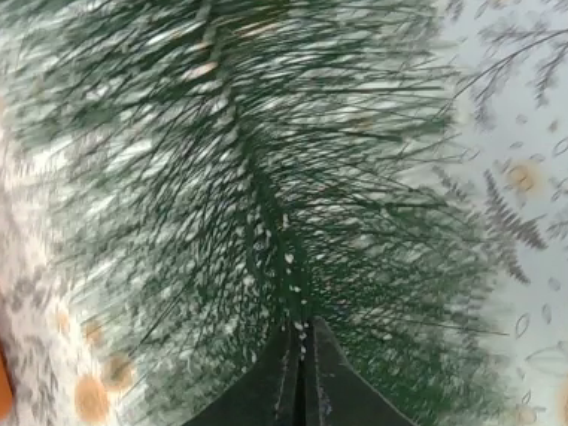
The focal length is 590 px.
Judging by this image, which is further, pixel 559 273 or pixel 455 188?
pixel 455 188

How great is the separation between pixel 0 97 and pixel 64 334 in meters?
0.218

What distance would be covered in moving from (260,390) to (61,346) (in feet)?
1.407

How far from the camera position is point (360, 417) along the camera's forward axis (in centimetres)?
8.2

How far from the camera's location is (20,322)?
0.506 meters

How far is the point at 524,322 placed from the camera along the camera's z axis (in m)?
0.286

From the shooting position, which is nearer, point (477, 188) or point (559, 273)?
point (559, 273)

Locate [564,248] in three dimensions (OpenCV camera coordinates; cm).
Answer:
(13.7, 1.7, 27.8)

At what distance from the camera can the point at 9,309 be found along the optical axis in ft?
1.686

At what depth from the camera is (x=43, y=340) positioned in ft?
1.600

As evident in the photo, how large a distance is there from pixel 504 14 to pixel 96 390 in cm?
38.5

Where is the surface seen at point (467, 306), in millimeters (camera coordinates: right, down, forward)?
(97, 49, 302)

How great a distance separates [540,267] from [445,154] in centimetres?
7.7

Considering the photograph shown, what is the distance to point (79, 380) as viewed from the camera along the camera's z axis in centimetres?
46.2

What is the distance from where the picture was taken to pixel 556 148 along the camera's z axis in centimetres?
28.3

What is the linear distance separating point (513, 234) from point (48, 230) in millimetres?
367

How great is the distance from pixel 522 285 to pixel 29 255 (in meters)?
0.399

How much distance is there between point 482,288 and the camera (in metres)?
0.298

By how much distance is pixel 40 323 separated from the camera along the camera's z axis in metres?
0.491

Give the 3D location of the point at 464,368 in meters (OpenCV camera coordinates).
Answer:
(0.096, 0.083, 0.301)
